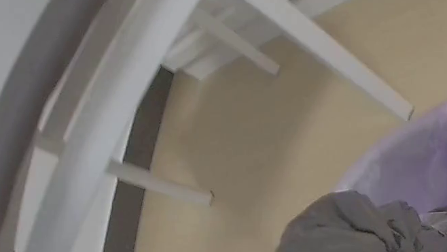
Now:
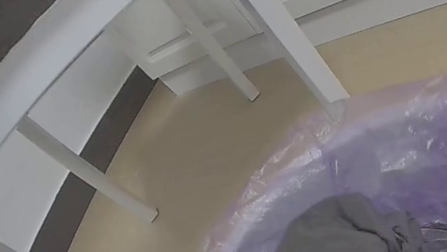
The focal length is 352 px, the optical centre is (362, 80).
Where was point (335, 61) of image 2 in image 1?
[346, 25]
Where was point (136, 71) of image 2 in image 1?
[159, 70]
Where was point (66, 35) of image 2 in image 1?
[118, 97]
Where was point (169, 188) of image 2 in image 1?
[216, 172]
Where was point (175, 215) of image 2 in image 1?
[229, 196]
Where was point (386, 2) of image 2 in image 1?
out of view
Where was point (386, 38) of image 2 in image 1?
out of view
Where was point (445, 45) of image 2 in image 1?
out of view
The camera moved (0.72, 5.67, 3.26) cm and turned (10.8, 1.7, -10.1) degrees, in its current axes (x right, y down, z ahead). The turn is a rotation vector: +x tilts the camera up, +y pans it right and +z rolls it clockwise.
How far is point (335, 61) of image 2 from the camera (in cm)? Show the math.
Match in image 1: (346, 25)
Lens distortion: small
With the camera's turn undone = (346, 25) rotated by (-10.8, -1.7, 10.1) degrees = (340, 89)
Shift in y = 89 - 61 = 28 px
Pixels from centre = 89 - 80 = 9 px
Depth = (focal length · move down - pixels from centre · move ahead) / shift = (352 · 5.67 - 9 · 3.26) / 28 = (1995.84 - 29.34) / 28 = 1966.5 / 28 = 70.2 cm
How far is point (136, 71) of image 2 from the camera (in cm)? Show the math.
Match in image 1: (159, 70)
Lens distortion: too large to triangulate
Depth by eye ≈ 104.8 cm
